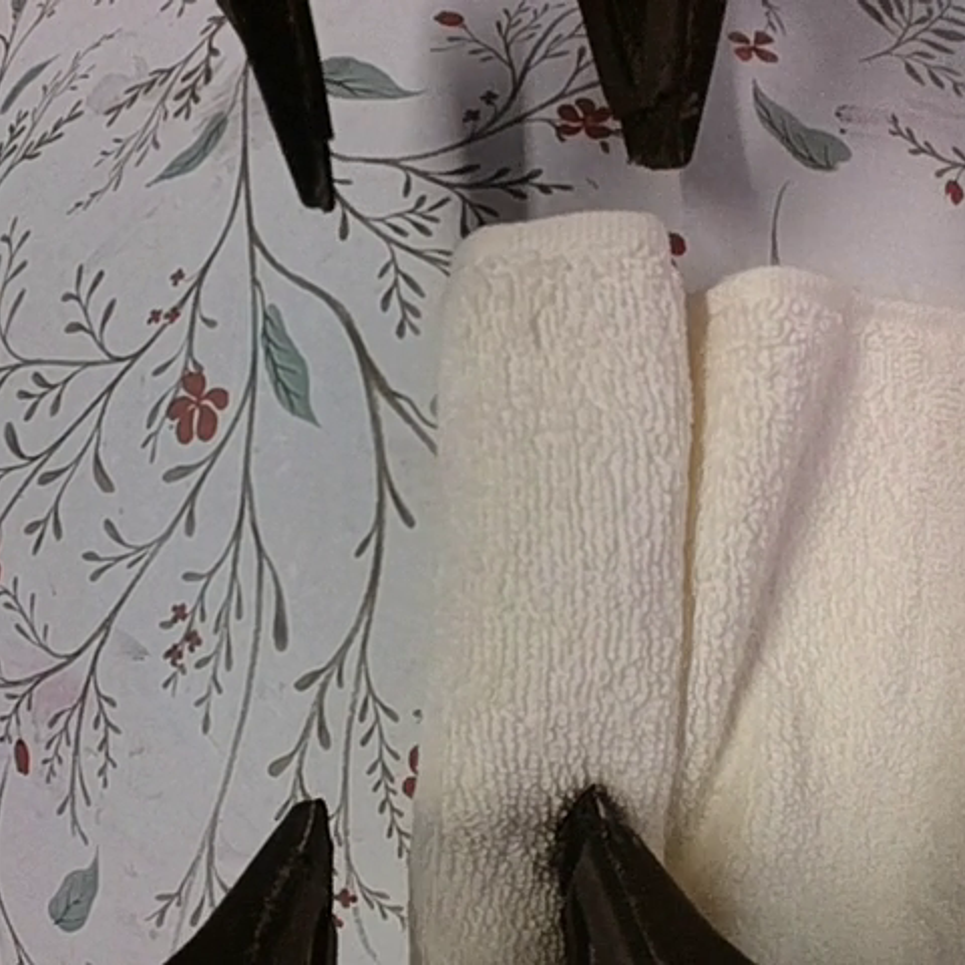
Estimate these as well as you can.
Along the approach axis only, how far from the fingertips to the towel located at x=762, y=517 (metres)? 0.015 metres.
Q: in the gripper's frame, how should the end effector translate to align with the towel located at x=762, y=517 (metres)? Right: 0.044 metres, up: 0.044 metres.
